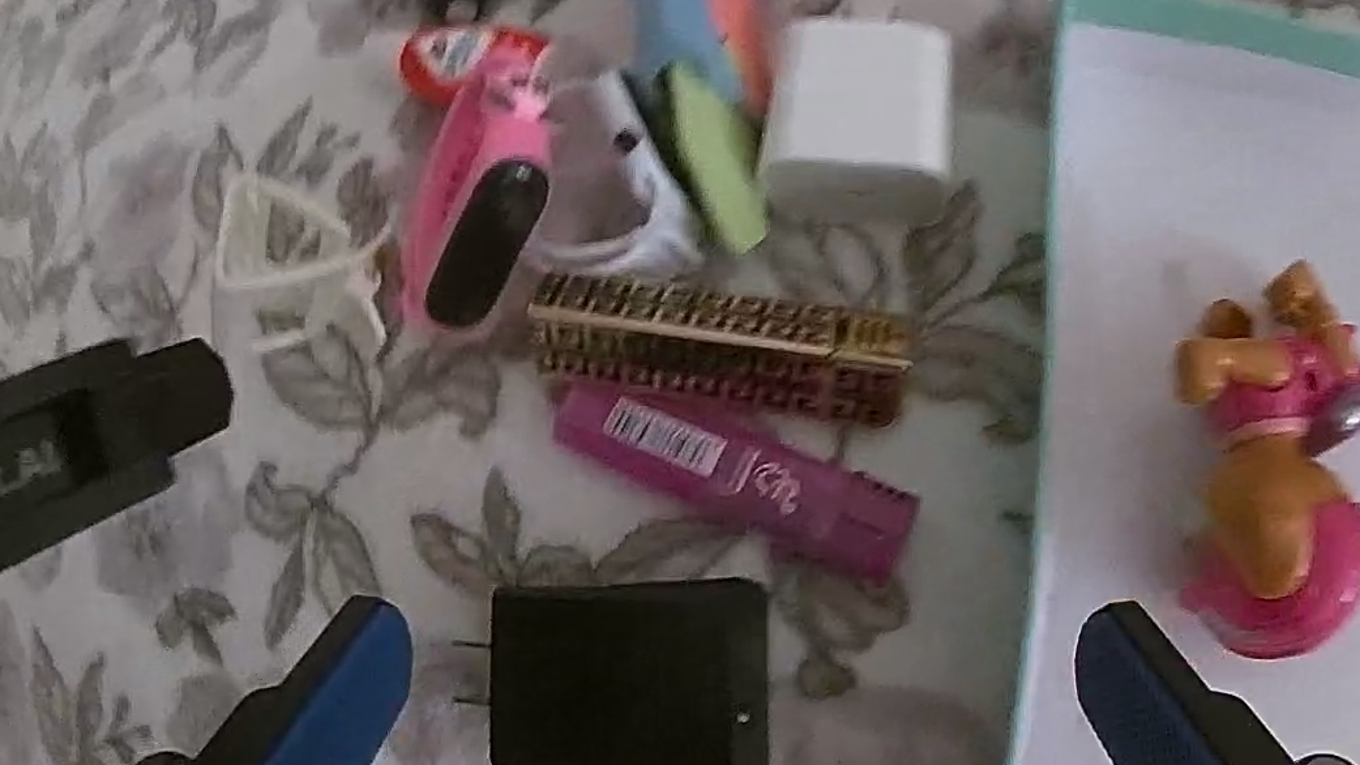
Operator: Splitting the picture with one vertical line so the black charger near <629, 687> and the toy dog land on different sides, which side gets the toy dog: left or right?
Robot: Right
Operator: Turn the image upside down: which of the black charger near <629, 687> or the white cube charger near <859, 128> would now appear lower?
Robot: The white cube charger
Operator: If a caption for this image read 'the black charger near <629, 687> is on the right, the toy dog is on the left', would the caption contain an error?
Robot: Yes
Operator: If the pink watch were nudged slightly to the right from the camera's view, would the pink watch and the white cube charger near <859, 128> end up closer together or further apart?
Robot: Closer together
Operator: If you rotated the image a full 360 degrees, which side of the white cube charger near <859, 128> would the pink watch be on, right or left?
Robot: Left
